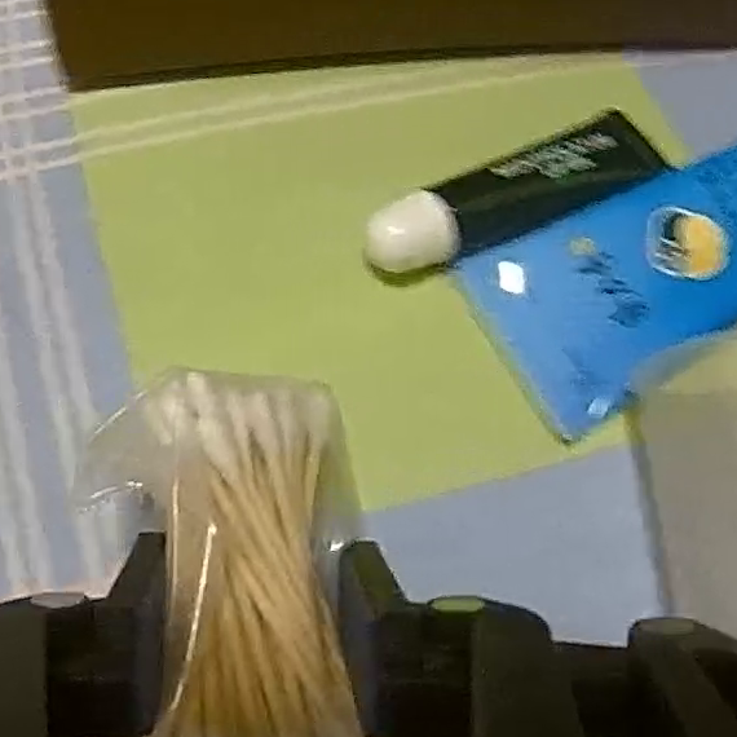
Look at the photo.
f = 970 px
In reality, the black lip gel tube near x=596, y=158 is 17 mm wide.
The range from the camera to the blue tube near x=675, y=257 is 190 mm.
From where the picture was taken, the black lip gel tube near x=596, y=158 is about 205 mm away.
